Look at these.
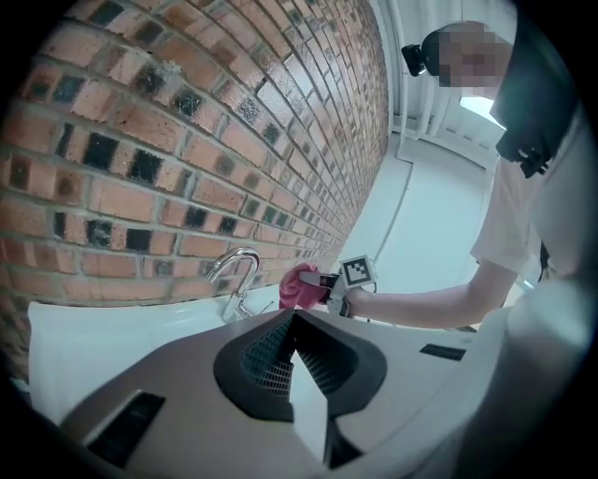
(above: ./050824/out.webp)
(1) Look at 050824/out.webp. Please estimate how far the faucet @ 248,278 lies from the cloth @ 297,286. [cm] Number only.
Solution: 13
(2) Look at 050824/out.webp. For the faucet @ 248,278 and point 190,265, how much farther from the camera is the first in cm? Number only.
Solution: 8
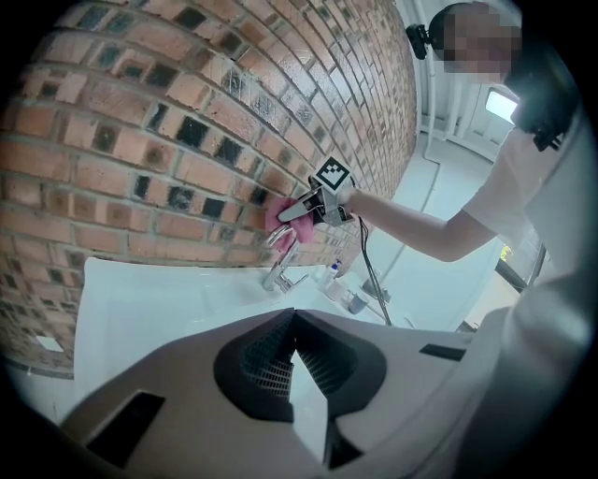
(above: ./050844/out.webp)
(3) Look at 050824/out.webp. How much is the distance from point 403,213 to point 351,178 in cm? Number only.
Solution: 98
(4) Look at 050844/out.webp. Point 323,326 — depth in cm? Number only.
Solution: 8
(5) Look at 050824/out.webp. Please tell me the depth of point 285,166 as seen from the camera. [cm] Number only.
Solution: 37
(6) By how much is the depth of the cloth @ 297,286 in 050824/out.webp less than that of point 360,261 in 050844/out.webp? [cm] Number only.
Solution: 116
